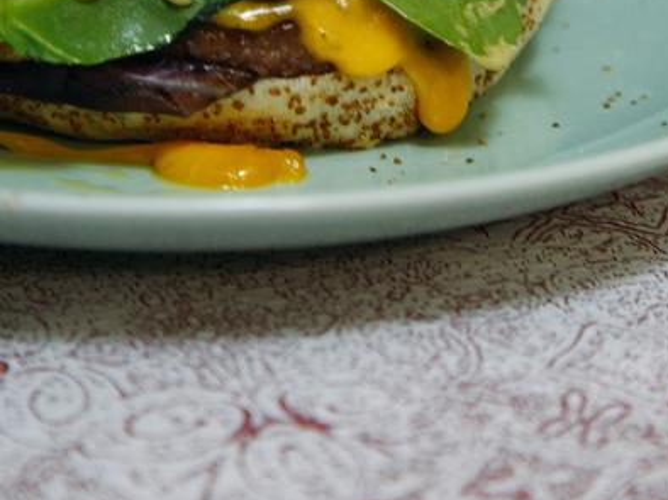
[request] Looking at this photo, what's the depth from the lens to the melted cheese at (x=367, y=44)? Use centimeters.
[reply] 45.5 cm
